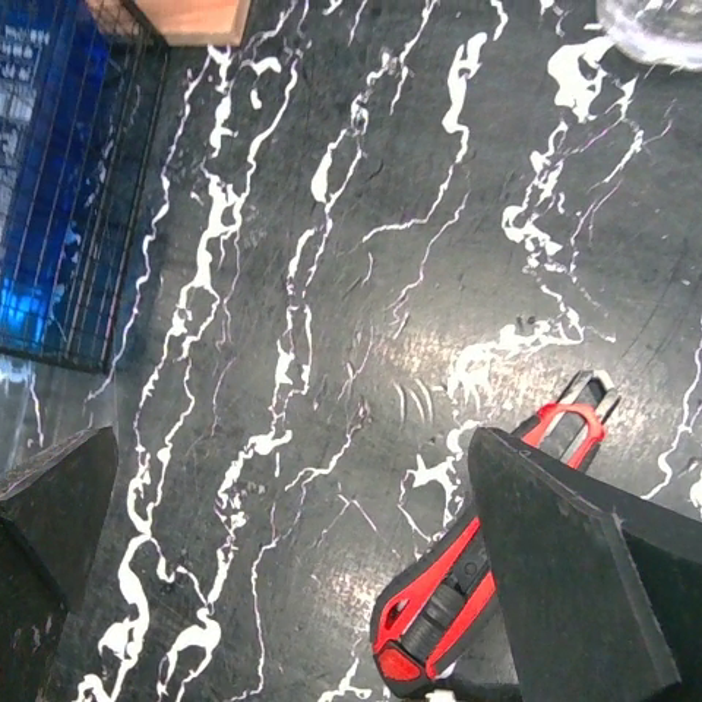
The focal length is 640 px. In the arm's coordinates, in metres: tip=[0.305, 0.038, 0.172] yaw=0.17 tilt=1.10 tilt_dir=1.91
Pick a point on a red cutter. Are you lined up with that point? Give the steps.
Red cutter: pixel (429, 614)
Going straight down, the gripper lands at: (398, 462)
Error right in the image ≈ 0.013 m
Error up in the image ≈ -0.064 m
Image right, in the arm's axes = (cos(yaw), sin(yaw)) = (cos(0.17), sin(0.17)) = (0.986, 0.169)
Image up, in the arm's axes = (-sin(yaw), cos(yaw)) = (-0.169, 0.986)
Move = error right × image right + error up × image up = 0.013 × (0.986, 0.169) + (-0.064) × (-0.169, 0.986) = (0.024, -0.061) m
Target = tip + move = (0.305, 0.038) + (0.024, -0.061) = (0.329, -0.023) m
Distance to move = √(0.024² + (-0.061)²) = 0.066 m
Lined up (within 0.02 m)? 0.066 ≥ 0.02, so no
